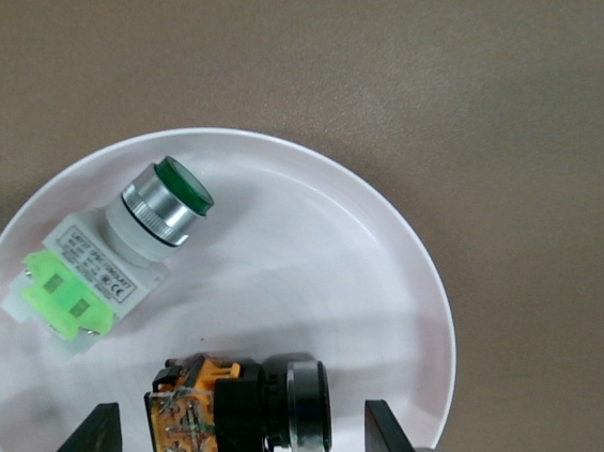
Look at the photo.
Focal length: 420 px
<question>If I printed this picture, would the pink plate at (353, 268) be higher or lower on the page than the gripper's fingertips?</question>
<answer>higher</answer>
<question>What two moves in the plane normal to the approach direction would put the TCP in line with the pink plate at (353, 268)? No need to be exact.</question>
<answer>right: 44 millimeters and up: 55 millimeters</answer>
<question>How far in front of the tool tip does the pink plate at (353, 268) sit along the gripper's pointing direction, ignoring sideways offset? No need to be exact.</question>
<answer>approx. 7 millimeters</answer>
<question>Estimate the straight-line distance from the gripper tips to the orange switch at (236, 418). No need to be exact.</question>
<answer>approx. 14 millimeters</answer>
